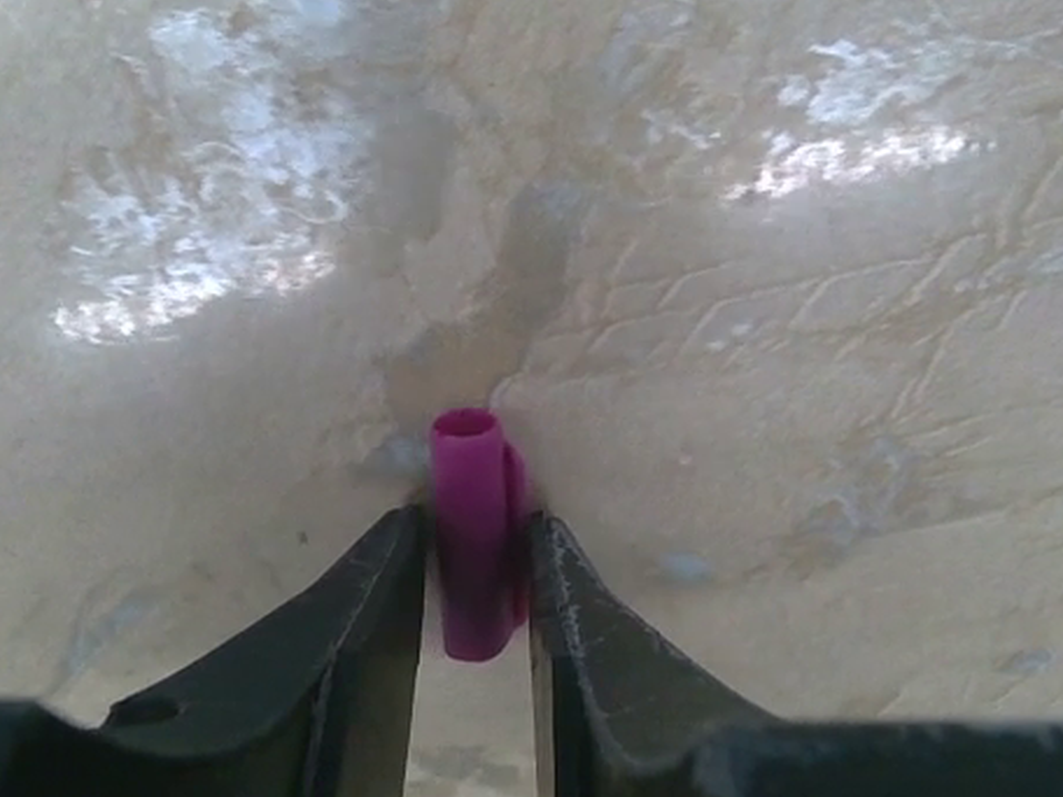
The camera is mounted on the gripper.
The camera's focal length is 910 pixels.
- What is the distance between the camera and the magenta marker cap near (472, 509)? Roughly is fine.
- 14 cm
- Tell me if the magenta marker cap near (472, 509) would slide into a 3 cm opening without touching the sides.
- Yes
